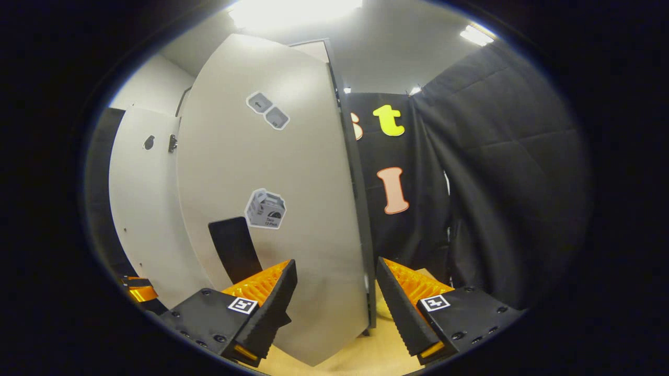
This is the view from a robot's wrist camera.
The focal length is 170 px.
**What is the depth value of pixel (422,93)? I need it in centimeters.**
Close to 86.7 centimeters.

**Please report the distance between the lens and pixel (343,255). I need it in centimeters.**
The depth is 24.9 centimeters.

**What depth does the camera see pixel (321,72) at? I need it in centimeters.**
Looks like 23.6 centimeters.

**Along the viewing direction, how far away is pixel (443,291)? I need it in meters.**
About 0.071 meters from the camera.

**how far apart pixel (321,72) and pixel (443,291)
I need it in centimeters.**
About 37.6 centimeters.

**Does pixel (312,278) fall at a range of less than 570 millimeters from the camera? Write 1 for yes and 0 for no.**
1

